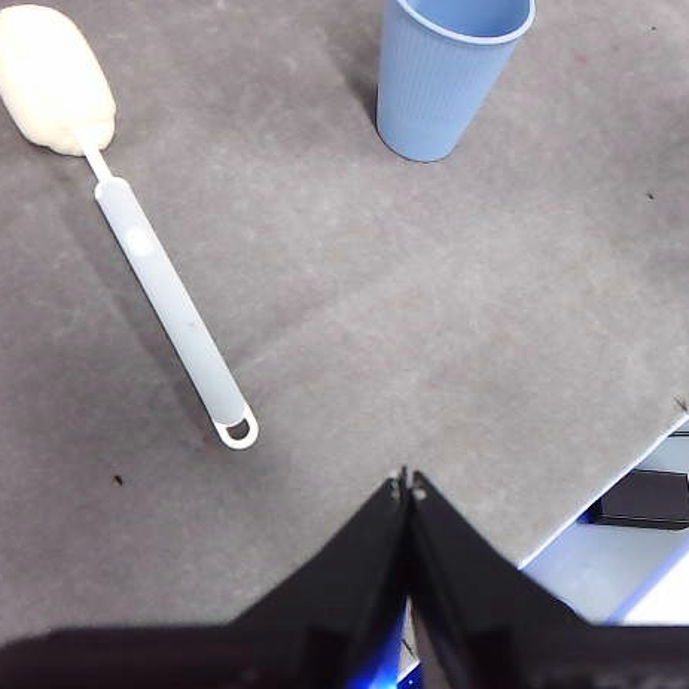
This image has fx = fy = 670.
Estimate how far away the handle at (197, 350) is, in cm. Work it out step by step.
Actual span ≈ 16.6 cm
Edge pixels: (107, 178), (247, 445)
Span in the image = √((247 − 107)² + (445 − 178)²) = 301 px
Distance from the camera = focal length × actual span ÷ span in the image = 670 × 16.6 ÷ 301 = 37.0 cm
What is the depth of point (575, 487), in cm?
37.7
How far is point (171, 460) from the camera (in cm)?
33.4
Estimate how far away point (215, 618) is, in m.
0.309
